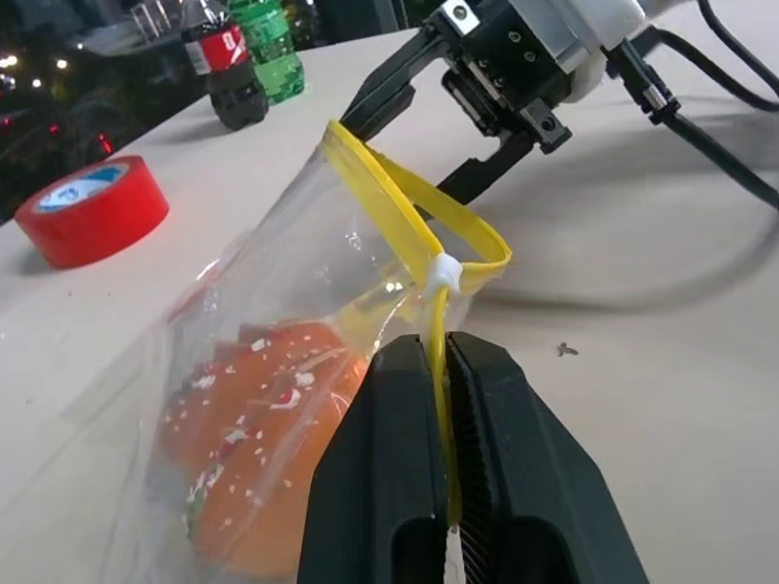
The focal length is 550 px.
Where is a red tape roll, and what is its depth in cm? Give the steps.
Pixel: (91, 211)
Opposite edges: (35, 245), (155, 179)
Size in pixels = sqrt((155 - 35)^2 + (245 - 179)^2) = 137 px
Actual size: about 10.4 cm
Depth = focal length * actual size / size in pixels = 550 * 10.4 / 137 = 41.8 cm
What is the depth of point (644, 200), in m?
0.255
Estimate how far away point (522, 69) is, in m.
0.203
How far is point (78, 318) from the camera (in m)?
0.352
